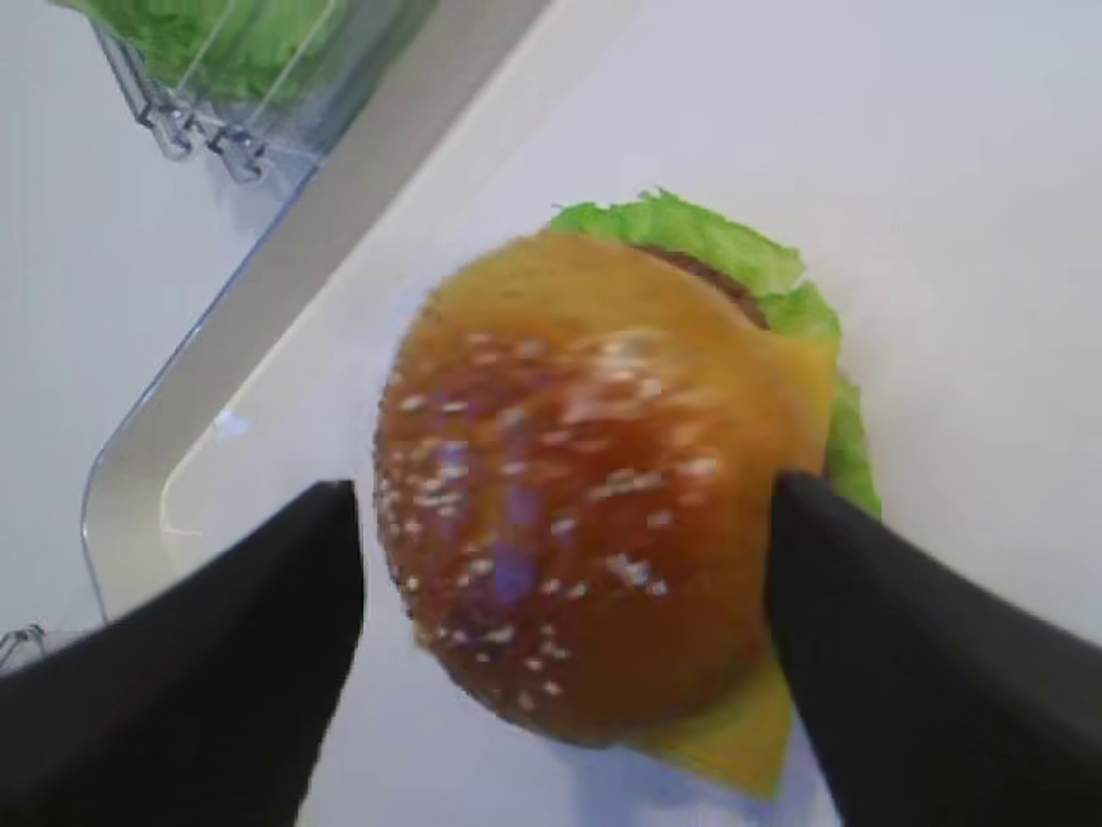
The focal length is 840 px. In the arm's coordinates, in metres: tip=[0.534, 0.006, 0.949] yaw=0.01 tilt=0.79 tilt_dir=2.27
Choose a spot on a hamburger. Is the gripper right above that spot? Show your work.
Hamburger: at (569, 416)
Where the gripper would land: (579, 568)
Error right in the picture ≈ -0.001 m
Error up in the picture ≈ 0.023 m
Picture right, in the arm's axes = (cos(yaw), sin(yaw)) = (cos(0.01), sin(0.01)) = (1.000, 0.010)
Picture up, in the arm's axes = (-sin(yaw), cos(yaw)) = (-0.010, 1.000)
Move = error right × picture right + error up × picture up = -0.001 × (1.000, 0.010) + 0.023 × (-0.010, 1.000) = (-0.001, 0.023) m
New position = tip + move = (0.534, 0.006) + (-0.001, 0.023) = (0.533, 0.029) m
Length of the move = √((-0.001)² + 0.023²) = 0.023 m
Lined up (within 0.02 m)? 0.023 ≥ 0.02, so no
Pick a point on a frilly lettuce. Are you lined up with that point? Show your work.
Frilly lettuce: at (689, 233)
Where the gripper would land: (579, 568)
Error right in the picture ≈ 0.000 m
Error up in the picture ≈ 0.070 m
Picture right, in the arm's axes = (cos(yaw), sin(yaw)) = (cos(0.01), sin(0.01)) = (1.000, 0.010)
Picture up, in the arm's axes = (-sin(yaw), cos(yaw)) = (-0.010, 1.000)
Move = error right × picture right + error up × picture up = 0.000 × (1.000, 0.010) + 0.070 × (-0.010, 1.000) = (-0.001, 0.070) m
New position = tip + move = (0.534, 0.006) + (-0.001, 0.070) = (0.533, 0.076) m
Length of the move = √((-0.001)² + 0.070²) = 0.070 m
Lined up (within 0.02 m)? 0.070 ≥ 0.02, so no
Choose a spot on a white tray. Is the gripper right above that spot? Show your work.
White tray: at (157, 500)
Where the gripper would land: (579, 568)
Error right in the picture ≈ -0.243 m
Error up in the picture ≈ 0.023 m
Picture right, in the arm's axes = (cos(yaw), sin(yaw)) = (cos(0.01), sin(0.01)) = (1.000, 0.010)
Picture up, in the arm's axes = (-sin(yaw), cos(yaw)) = (-0.010, 1.000)
Move = error right × picture right + error up × picture up = -0.243 × (1.000, 0.010) + 0.023 × (-0.010, 1.000) = (-0.243, 0.021) m
New position = tip + move = (0.534, 0.006) + (-0.243, 0.021) = (0.291, 0.027) m
Length of the move = √((-0.243)² + 0.021²) = 0.244 m
Lined up (within 0.02 m)? 0.244 ≥ 0.02, so no
